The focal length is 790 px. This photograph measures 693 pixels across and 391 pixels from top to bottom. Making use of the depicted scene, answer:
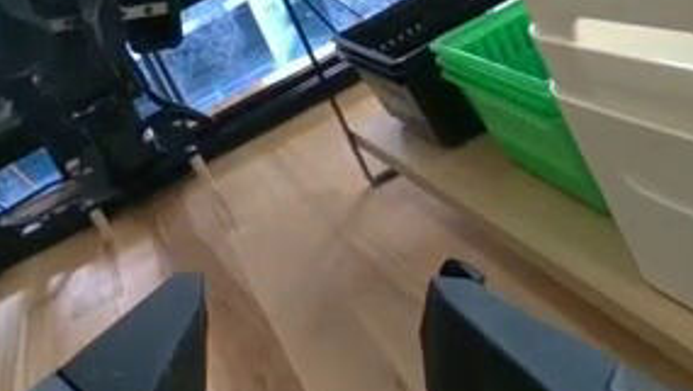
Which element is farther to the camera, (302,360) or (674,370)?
(302,360)

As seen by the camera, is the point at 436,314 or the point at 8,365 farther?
the point at 8,365

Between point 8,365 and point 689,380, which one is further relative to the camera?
point 8,365

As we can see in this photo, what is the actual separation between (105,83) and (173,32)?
0.422 ft

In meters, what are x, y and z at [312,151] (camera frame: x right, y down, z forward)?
(-0.030, -0.037, 0.675)

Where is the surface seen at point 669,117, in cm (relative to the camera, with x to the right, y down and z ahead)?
(8.3, -2.1, 21.7)

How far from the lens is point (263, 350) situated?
442 millimetres

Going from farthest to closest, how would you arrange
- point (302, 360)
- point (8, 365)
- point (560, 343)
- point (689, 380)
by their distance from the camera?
point (8, 365) > point (302, 360) > point (689, 380) > point (560, 343)

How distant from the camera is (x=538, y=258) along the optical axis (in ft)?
1.17

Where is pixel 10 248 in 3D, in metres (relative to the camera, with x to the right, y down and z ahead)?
(-0.319, 0.051, 0.721)

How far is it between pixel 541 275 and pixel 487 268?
3.2 centimetres

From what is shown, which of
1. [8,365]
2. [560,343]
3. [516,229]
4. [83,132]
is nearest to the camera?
[560,343]

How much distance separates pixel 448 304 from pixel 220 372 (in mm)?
365

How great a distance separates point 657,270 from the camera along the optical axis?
28.5 centimetres

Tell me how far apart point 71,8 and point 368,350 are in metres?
0.34

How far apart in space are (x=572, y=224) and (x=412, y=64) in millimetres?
121

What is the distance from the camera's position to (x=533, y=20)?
0.26 metres

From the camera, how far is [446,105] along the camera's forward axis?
44.8 centimetres

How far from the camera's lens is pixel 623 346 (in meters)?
0.35

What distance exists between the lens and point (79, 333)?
21.49 inches

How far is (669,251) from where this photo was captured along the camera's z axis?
0.27 m

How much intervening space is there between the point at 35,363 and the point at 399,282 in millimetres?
267

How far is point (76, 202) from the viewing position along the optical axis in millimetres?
740
